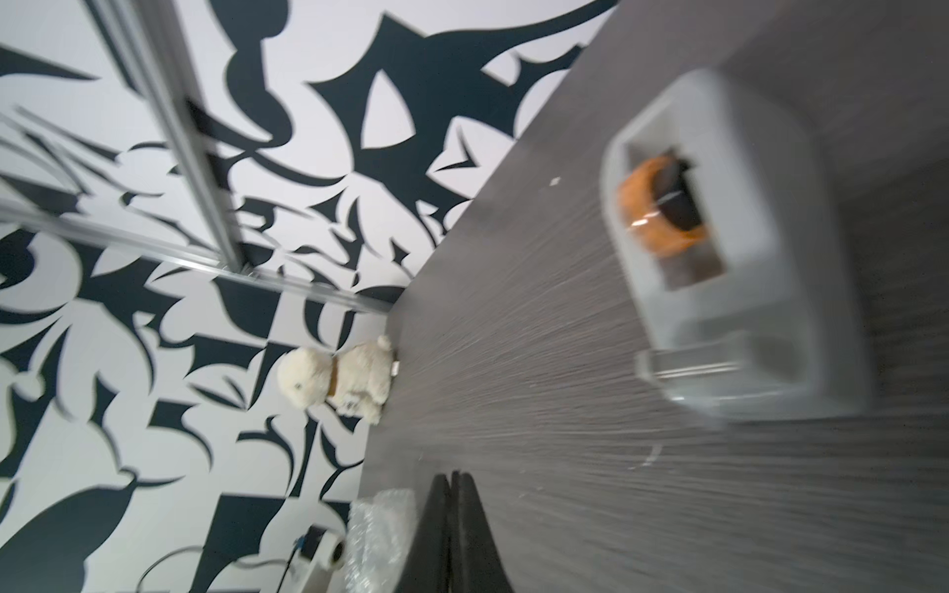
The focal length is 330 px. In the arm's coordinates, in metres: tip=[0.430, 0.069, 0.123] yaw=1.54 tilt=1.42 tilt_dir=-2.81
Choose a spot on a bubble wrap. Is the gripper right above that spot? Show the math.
Bubble wrap: at (383, 520)
Spot straight below the gripper: (716, 523)
Gap right in the picture ≈ -0.277 m
Gap up in the picture ≈ 0.036 m
Picture right, in the arm's axes = (cos(yaw), sin(yaw)) = (cos(1.54), sin(1.54)) = (0.031, 1.000)
Picture up, in the arm's axes = (-sin(yaw), cos(yaw)) = (-1.000, 0.031)
Move = gap right × picture right + gap up × picture up = -0.277 × (0.031, 1.000) + 0.036 × (-1.000, 0.031) = (-0.045, -0.276) m
Target = tip + move = (0.430, 0.069) + (-0.045, -0.276) = (0.385, -0.207) m
Length of the move = √((-0.045)² + (-0.276)²) = 0.280 m
Lined up (within 0.02 m)? 0.280 ≥ 0.02, so no
